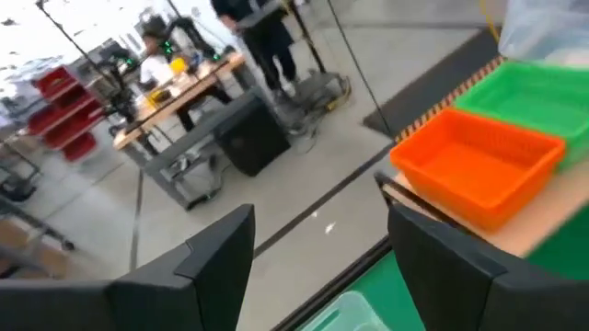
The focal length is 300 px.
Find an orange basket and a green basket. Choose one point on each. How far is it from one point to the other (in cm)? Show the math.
Orange basket: pixel (477, 164), depth ≈ 39.7 cm
Green basket: pixel (532, 96), depth ≈ 40.5 cm
Difference in the image plane ≈ 12.5 cm
Depth difference = 40.5 - 39.7 = 0.8 cm
Total distance = sqrt(difference in the image plane^2 + depth difference^2) = sqrt(12.5^2 + 0.8^2) = 12.5 cm
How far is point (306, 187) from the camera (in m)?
2.111
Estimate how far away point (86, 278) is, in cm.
259.0
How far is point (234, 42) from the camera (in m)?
2.683
